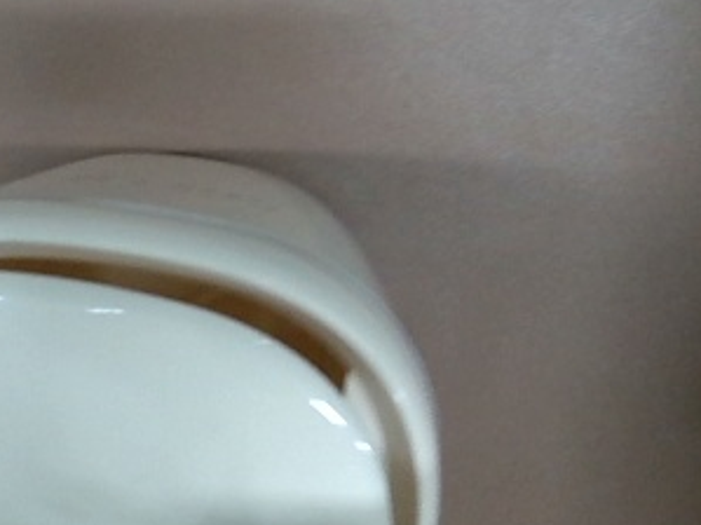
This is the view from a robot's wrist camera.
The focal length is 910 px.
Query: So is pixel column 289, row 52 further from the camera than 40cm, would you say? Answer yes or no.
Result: no
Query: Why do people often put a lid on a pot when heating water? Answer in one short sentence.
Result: A lid traps heat, so the water boils faster.
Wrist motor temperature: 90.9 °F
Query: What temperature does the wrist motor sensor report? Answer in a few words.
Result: 90.9 °F
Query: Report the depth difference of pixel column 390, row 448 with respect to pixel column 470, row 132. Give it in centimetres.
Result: -11.8
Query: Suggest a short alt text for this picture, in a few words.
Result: Glossy white rounded object on a plain surface
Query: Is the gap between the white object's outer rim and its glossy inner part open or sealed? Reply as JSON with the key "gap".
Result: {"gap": "open"}
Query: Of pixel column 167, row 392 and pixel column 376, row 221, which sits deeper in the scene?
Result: pixel column 376, row 221
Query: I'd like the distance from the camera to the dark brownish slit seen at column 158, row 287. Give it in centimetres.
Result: 15.6
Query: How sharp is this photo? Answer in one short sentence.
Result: The photo is soft and somewhat blurry, with little fine detail.
